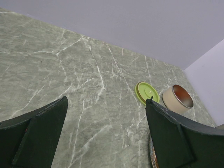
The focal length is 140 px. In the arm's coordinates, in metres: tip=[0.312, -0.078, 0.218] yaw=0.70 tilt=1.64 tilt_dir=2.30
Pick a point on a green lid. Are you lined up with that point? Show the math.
Green lid: pixel (146, 92)
Going straight down, the gripper lands at: (60, 153)
Gap right in the picture ≈ 0.262 m
Gap up in the picture ≈ 0.260 m
Picture right, in the arm's axes = (cos(yaw), sin(yaw)) = (cos(0.70), sin(0.70)) = (0.765, 0.644)
Picture up, in the arm's axes = (-sin(yaw), cos(yaw)) = (-0.644, 0.765)
Move = gap right × picture right + gap up × picture up = 0.262 × (0.765, 0.644) + 0.260 × (-0.644, 0.765) = (0.033, 0.368) m
Target = tip + move = (0.312, -0.078) + (0.033, 0.368) = (0.345, 0.290) m
Distance to move = √(0.033² + 0.368²) = 0.369 m
Lined up (within 0.02 m)? 0.369 ≥ 0.02, so no
